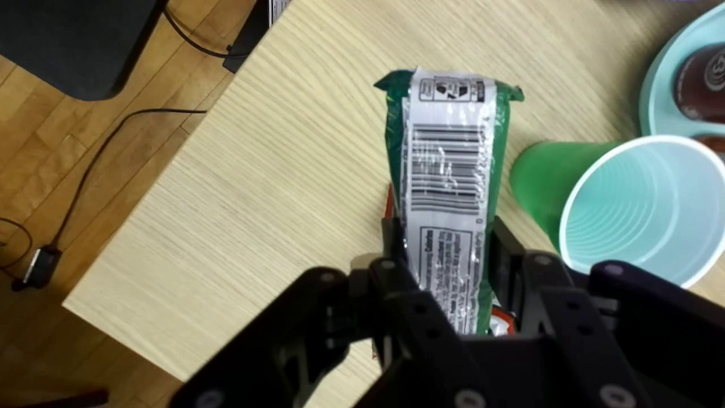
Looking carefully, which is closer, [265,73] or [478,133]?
[478,133]

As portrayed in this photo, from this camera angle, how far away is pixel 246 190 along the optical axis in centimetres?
32.1

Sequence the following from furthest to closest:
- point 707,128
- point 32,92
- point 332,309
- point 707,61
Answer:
point 32,92, point 707,128, point 707,61, point 332,309

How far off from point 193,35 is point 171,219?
0.781 m

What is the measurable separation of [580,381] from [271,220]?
28.0 centimetres

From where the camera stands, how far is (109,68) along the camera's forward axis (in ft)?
0.867

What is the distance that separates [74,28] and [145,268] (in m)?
0.179

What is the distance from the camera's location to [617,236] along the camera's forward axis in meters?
0.278

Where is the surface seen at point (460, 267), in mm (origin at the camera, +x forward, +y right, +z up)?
(155, 35, -25)

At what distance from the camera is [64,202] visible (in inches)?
41.46

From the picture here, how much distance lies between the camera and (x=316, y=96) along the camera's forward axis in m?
0.306

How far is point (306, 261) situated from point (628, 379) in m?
0.283

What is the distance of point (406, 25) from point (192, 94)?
83.2 cm

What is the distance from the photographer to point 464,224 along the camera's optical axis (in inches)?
5.89

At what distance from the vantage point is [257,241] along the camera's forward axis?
0.333 metres

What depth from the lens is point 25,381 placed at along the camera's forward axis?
1.179m

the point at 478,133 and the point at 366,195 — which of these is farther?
the point at 366,195

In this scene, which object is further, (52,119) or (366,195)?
(52,119)

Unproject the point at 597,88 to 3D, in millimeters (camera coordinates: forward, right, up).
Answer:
(314, 175, 84)

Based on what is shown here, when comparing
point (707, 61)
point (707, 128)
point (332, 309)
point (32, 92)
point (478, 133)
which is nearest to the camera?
point (332, 309)

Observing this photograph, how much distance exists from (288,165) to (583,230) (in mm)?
225

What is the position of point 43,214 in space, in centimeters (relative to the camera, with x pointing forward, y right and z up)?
(105.9, -82.6, -3.9)

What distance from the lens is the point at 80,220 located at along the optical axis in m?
1.066
